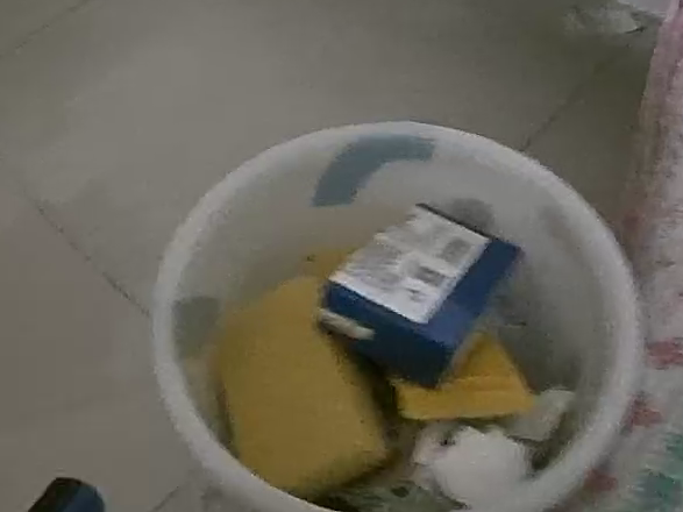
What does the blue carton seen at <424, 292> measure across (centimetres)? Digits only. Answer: 5.9
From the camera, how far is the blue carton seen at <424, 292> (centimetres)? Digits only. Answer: 28.7
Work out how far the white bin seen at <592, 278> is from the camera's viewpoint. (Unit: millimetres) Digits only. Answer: 285
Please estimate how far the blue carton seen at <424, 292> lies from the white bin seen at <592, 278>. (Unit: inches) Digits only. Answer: 2.7
